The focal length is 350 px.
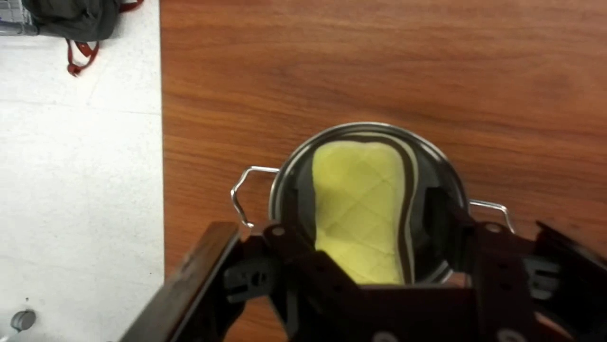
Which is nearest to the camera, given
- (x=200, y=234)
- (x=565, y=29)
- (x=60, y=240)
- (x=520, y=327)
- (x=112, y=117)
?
(x=520, y=327)

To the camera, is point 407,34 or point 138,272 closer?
point 407,34

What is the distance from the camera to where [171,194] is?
23.8cm

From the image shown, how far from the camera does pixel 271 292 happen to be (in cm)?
9.8

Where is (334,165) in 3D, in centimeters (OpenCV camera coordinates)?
(1.4, -0.3, 16.1)

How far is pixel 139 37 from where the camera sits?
99.4 cm

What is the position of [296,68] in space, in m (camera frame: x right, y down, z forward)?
(-0.005, -0.059, 0.197)

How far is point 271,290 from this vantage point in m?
0.10

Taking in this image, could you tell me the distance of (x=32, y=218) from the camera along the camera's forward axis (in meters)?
1.18

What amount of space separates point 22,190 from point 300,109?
1.33m

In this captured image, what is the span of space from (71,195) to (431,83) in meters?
1.31

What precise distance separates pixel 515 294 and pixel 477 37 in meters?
0.14

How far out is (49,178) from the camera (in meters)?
1.13

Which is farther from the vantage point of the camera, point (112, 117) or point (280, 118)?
point (112, 117)

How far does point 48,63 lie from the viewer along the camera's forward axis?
1.05 meters

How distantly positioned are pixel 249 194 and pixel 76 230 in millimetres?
1252

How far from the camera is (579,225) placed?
18.8cm
